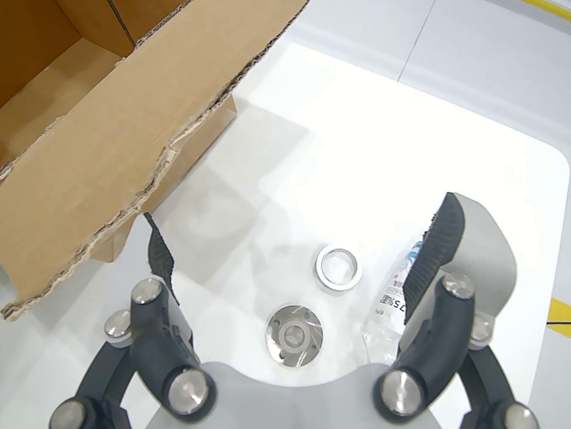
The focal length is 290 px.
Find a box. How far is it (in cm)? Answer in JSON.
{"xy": [90, 67], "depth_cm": 40.6}
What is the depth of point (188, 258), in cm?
31.1
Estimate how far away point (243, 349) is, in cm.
27.9
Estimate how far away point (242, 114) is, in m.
0.38
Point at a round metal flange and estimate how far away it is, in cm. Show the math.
Position in the image: (292, 333)
Edge pixels: (266, 336), (322, 336)
Size in pixels = 322 − 266 = 56 px
Real size ≈ 5.5 cm
Distance = focal length × real size ÷ size in pixels = 290 × 5.5 ÷ 56 = 28.5 cm
